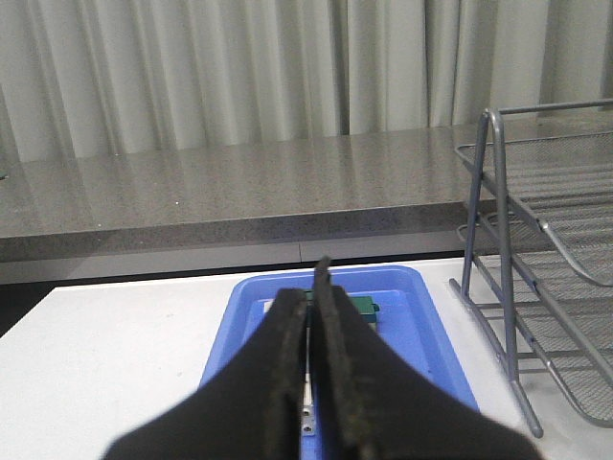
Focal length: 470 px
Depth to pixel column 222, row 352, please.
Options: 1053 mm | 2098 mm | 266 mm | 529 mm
529 mm
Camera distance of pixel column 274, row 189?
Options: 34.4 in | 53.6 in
34.4 in
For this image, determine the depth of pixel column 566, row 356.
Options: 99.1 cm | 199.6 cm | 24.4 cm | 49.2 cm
49.2 cm
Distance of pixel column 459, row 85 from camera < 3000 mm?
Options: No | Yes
Yes
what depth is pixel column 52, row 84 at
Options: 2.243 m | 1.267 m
1.267 m
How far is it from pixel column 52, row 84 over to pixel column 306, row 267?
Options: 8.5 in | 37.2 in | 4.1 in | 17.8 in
37.2 in
